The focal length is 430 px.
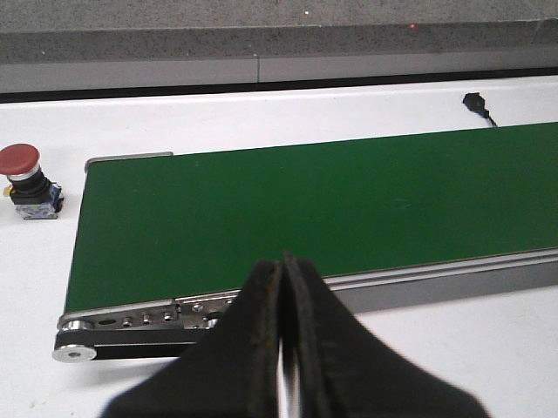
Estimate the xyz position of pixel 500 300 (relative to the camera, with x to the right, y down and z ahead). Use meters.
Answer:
(0.204, 0.102, 0.397)

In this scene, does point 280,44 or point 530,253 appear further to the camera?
point 280,44

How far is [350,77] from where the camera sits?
1.975 feet

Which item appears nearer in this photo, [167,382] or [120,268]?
[167,382]

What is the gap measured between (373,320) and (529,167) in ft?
0.69

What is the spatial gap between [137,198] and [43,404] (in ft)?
0.56

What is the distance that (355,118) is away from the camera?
56.1 cm

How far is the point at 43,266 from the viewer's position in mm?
400

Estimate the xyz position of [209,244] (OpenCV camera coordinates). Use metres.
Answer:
(-0.056, 0.044, 0.344)

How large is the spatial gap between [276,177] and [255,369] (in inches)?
13.05

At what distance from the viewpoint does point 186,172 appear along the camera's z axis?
394mm

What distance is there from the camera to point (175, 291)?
0.32 m

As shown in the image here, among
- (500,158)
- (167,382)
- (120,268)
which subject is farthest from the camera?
(500,158)

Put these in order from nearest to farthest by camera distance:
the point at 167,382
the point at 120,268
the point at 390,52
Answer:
the point at 167,382, the point at 120,268, the point at 390,52

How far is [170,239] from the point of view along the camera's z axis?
0.35m

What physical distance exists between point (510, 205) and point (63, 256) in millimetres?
413

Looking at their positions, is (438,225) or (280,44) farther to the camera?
(280,44)

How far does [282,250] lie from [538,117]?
441 millimetres

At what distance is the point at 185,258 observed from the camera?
1.098ft

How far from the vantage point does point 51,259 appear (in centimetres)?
40.6

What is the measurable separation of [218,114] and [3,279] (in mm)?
298

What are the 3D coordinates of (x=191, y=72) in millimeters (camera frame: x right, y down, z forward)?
(-115, -153, 559)

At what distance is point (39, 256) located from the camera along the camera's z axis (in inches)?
16.06
